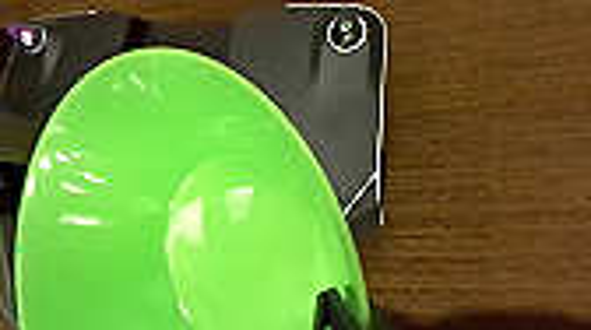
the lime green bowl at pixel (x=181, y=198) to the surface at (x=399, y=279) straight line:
0.63 m
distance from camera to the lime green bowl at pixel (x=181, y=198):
0.18 m
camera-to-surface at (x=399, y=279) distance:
0.69 m
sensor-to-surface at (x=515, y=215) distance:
0.61 m
